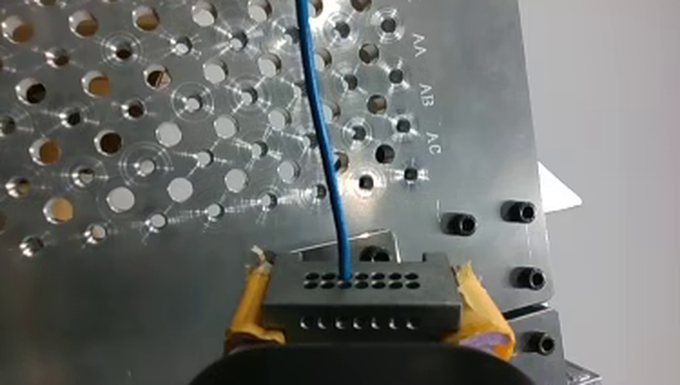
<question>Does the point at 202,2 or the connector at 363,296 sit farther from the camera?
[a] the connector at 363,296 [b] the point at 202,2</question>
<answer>b</answer>
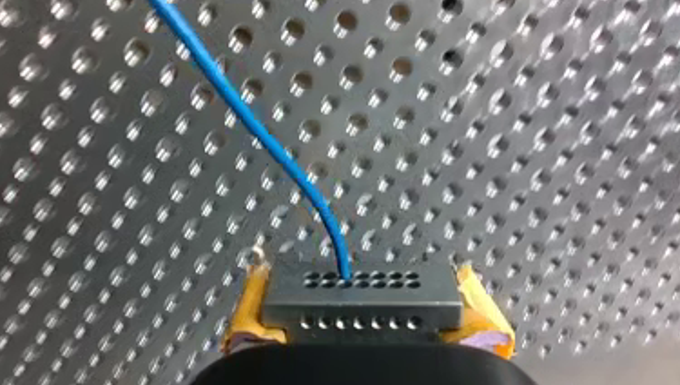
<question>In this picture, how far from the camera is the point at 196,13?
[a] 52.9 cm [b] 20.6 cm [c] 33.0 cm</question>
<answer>b</answer>
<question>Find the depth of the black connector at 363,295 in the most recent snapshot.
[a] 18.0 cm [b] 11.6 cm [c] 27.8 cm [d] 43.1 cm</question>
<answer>b</answer>
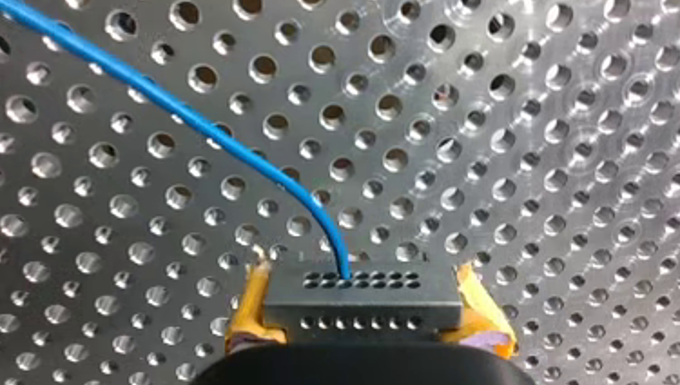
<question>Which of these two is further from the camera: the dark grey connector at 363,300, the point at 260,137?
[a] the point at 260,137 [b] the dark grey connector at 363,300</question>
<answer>a</answer>
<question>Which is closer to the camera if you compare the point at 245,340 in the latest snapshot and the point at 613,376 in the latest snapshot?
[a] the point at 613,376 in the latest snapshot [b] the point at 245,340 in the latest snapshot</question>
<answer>b</answer>
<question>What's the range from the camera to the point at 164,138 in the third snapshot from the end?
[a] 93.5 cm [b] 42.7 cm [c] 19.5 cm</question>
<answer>c</answer>
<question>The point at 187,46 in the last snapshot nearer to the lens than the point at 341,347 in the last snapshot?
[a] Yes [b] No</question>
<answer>b</answer>
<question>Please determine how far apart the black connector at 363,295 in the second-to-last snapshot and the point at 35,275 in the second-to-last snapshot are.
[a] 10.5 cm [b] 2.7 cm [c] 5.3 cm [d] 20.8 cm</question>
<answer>d</answer>
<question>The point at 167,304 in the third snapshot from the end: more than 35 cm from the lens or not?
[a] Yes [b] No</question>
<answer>b</answer>
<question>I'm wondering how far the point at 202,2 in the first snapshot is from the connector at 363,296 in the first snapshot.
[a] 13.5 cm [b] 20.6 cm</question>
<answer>a</answer>
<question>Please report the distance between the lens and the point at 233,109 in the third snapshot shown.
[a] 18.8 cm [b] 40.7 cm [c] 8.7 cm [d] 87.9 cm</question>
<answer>a</answer>
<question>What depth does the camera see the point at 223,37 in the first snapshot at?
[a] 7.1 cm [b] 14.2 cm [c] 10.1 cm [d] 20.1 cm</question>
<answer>d</answer>
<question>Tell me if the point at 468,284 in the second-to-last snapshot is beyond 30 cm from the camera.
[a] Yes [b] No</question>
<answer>b</answer>
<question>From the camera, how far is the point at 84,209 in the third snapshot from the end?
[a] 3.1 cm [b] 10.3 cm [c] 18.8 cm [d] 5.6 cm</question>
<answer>c</answer>
